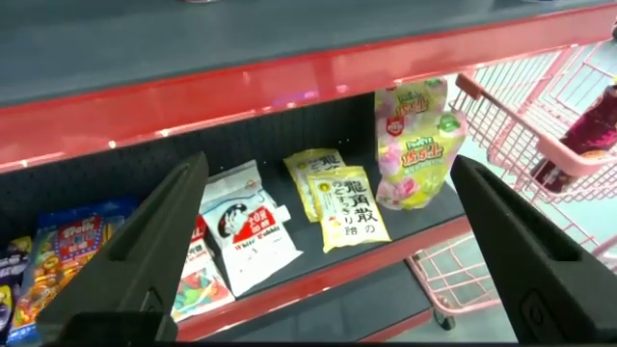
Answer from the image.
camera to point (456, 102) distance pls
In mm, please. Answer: 703
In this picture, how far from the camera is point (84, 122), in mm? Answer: 217
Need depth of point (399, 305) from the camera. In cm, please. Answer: 90
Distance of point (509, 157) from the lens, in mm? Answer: 577
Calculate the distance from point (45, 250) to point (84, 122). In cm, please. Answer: 47
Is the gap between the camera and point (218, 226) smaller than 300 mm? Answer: no
